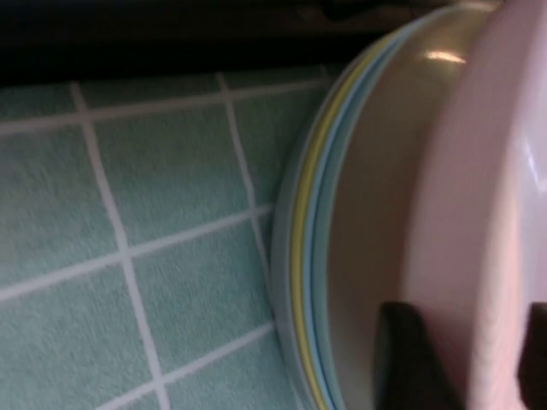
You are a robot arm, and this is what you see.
1. Which one is deeper in the image, the surface at [337, 153] or the surface at [14, 391]?
the surface at [337, 153]
2. Q: distance between the surface at [402, 325] and the surface at [337, 153], in cm? Round it. Write numbers in words.
nine centimetres
3. Camera-to-surface at [402, 325] range, in cm? Round it. Write numbers in words.
ten centimetres
4. Say which is more distant from the camera: the surface at [38, 266] or the surface at [529, 371].
the surface at [38, 266]
